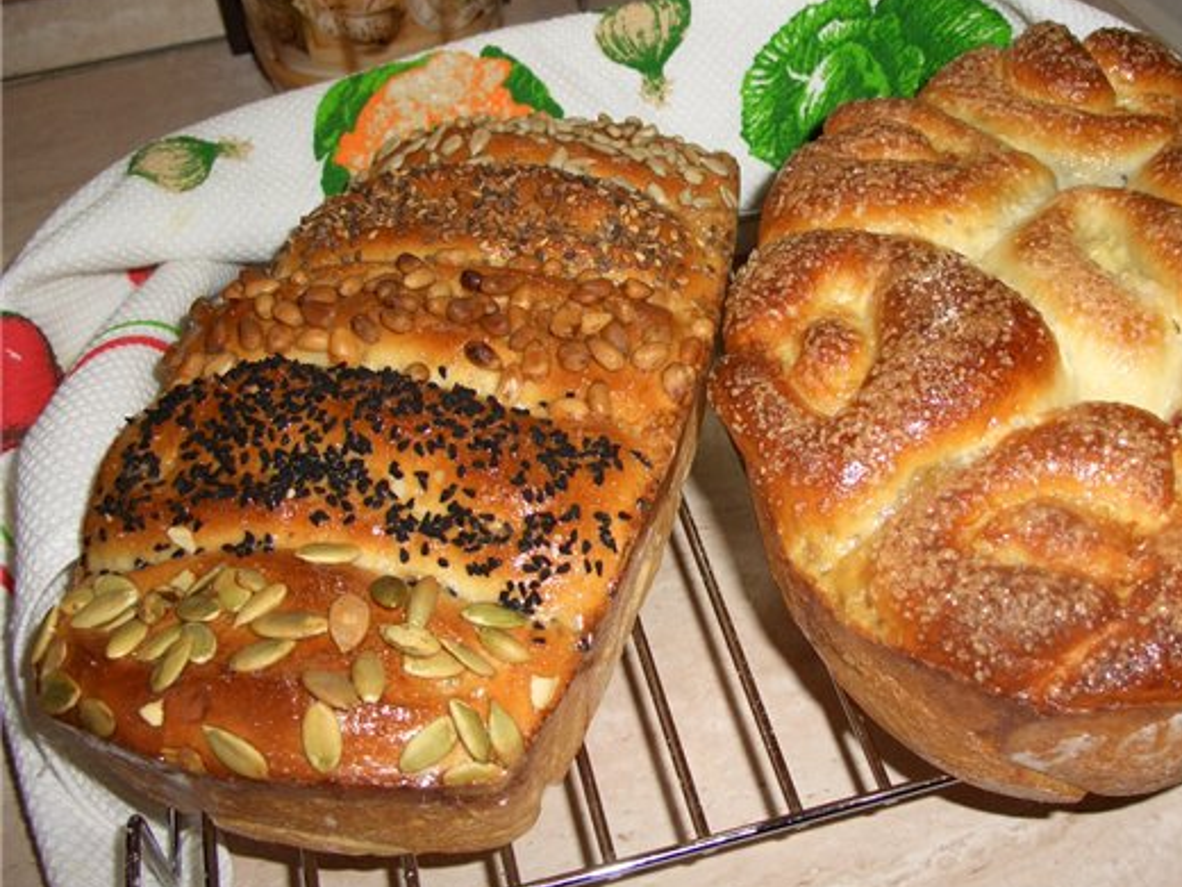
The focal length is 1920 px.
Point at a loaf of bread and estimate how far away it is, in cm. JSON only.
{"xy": [401, 494], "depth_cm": 56.6}
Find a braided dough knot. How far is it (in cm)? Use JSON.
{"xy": [1087, 572], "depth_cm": 51.8}
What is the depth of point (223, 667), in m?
0.531
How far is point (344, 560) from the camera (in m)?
0.552
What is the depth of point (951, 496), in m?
0.531
